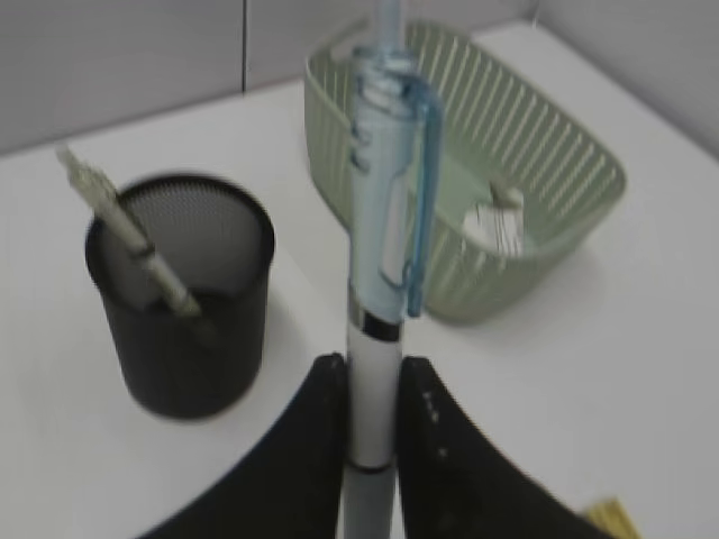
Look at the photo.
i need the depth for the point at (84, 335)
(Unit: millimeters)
320 millimeters
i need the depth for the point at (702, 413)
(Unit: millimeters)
363 millimeters
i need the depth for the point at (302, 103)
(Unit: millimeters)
488 millimeters
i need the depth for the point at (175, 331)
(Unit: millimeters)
245 millimeters
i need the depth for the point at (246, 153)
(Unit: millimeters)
436 millimeters
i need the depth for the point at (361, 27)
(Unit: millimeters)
397 millimeters
